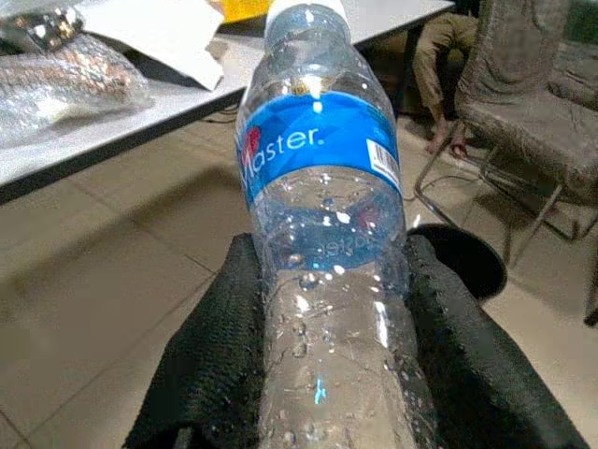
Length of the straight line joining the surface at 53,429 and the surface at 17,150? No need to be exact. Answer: 718 mm.
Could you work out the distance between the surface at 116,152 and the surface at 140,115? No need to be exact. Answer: 46 mm.
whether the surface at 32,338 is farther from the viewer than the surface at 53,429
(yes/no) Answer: Yes.
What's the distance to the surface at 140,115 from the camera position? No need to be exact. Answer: 350 mm.
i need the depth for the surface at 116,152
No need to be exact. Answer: 328 mm.
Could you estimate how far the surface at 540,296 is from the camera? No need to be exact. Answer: 1076 mm.
